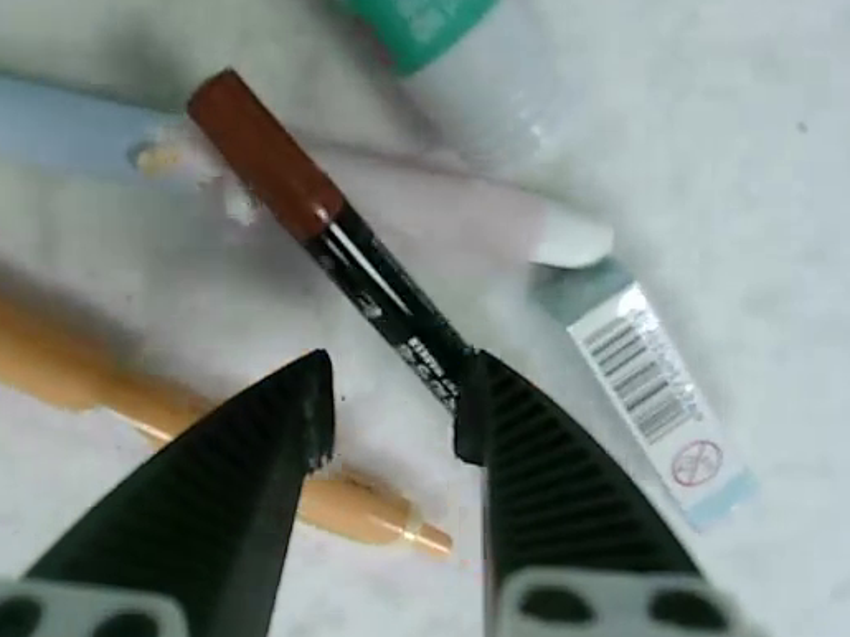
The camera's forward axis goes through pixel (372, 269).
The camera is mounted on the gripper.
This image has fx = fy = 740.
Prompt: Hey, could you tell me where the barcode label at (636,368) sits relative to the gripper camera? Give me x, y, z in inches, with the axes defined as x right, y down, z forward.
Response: (2.2, 0.8, 6.1)

